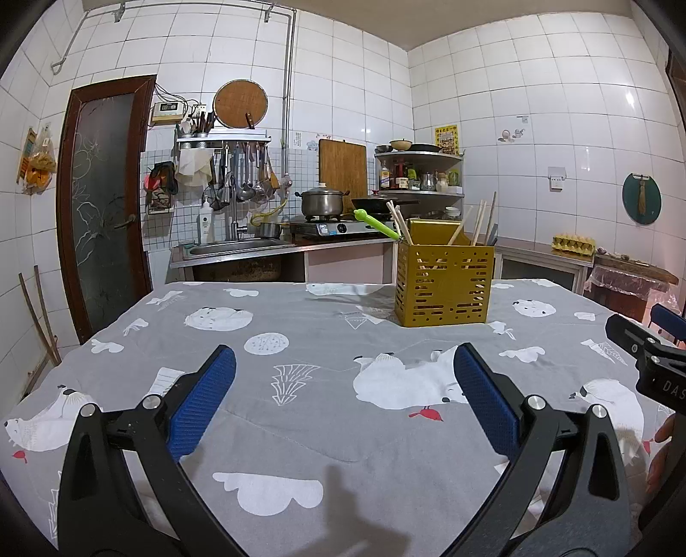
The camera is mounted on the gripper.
Q1. Estimate the true distance between the point at (470, 79) and the point at (201, 429). In inches, please.
A1. 103.0 inches

Q2. Of the point at (201, 429) and the point at (291, 429), which one is farther from the camera?
A2. the point at (291, 429)

Q3. whether the point at (348, 364) is farther from the viewer than the point at (239, 124)
A3. nope

Q4. Now determine: the point at (378, 100) or the point at (328, 287), which is farther from the camera?
A4. the point at (378, 100)

Q5. Looking at this photo, what's the depth of the point at (470, 79)? In inches, please.
A5. 64.7 inches

